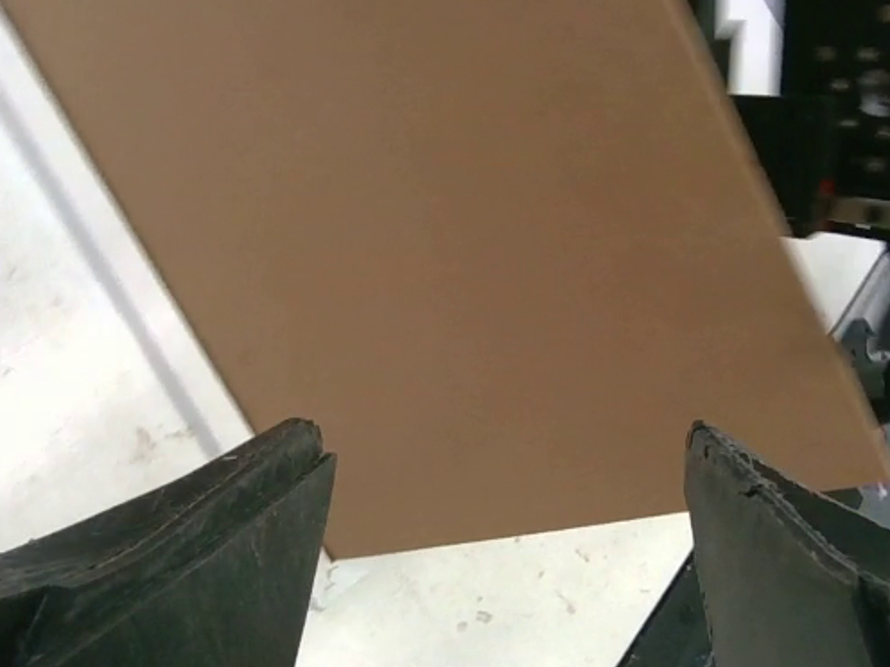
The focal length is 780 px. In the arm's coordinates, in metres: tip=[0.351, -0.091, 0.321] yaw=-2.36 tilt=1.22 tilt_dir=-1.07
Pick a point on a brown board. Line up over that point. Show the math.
Brown board: at (454, 214)
Spot straight below the gripper: (150, 495)
Error right in the picture ≈ 0.044 m
Error up in the picture ≈ 0.091 m
Picture right, in the arm's axes = (cos(yaw), sin(yaw)) = (cos(-2.36), sin(-2.36)) = (-0.710, -0.704)
Picture up, in the arm's axes = (-sin(yaw), cos(yaw)) = (0.704, -0.710)
Move = error right × picture right + error up × picture up = 0.044 × (-0.710, -0.704) + 0.091 × (0.704, -0.710) = (0.033, -0.096) m
New position = tip + move = (0.351, -0.091) + (0.033, -0.096) = (0.384, -0.187) m
Length of the move = √(0.033² + (-0.096)²) = 0.102 m
Lined up already (within 0.02 m)? 0.102 ≥ 0.02, so no
